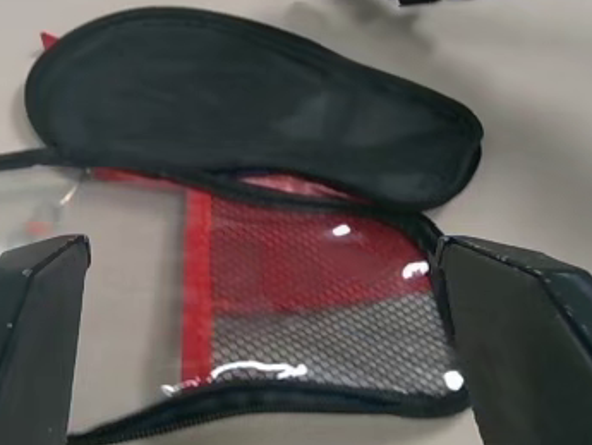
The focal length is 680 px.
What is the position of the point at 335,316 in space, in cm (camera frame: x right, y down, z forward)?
(1.5, 3.8, 27.6)

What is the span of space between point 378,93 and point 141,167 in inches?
5.68

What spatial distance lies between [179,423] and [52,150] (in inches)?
6.90

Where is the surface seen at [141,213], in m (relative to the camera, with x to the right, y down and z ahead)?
(-0.074, -0.004, 0.320)

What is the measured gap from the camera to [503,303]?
0.09 meters

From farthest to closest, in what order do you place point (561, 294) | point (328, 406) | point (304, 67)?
point (304, 67) → point (328, 406) → point (561, 294)

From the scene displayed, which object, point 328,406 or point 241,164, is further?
point 241,164

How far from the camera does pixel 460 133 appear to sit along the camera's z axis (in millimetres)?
368

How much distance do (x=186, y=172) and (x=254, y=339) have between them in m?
0.10

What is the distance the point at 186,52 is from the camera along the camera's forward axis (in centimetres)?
42.1

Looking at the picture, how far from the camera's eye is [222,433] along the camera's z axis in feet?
0.79

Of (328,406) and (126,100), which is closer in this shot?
(328,406)

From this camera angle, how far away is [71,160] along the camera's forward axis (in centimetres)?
33.7

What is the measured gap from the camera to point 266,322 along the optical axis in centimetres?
27.2

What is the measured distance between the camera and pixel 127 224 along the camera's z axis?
0.32 metres

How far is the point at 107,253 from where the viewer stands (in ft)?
0.99

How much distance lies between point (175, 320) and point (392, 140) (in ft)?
0.51

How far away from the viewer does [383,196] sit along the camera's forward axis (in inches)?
12.68

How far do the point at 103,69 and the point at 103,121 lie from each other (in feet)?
0.18

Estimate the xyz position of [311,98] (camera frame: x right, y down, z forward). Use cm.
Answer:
(0.8, -7.1, 38.7)

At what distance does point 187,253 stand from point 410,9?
0.902 ft

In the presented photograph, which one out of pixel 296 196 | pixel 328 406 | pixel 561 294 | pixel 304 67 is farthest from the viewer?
pixel 304 67
